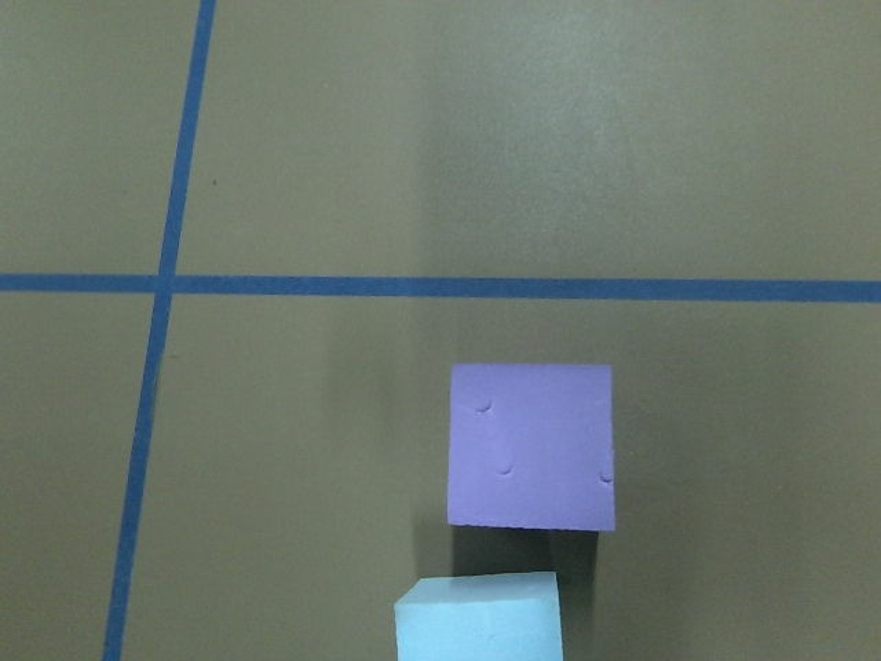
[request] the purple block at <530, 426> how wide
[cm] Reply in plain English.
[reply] Looks like 6.0 cm.
